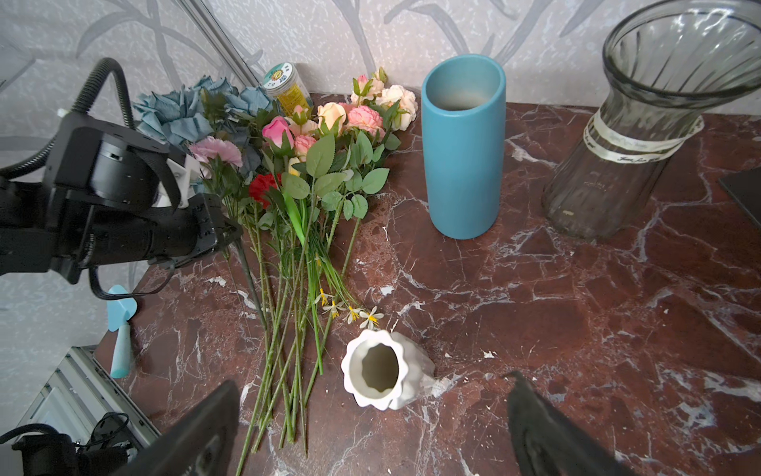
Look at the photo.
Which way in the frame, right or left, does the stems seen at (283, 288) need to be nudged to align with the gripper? Right.
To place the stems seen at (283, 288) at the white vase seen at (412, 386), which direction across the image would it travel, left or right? Right.
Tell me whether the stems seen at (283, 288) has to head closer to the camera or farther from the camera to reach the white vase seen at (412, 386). Closer.
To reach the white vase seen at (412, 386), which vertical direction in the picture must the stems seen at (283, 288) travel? Down.
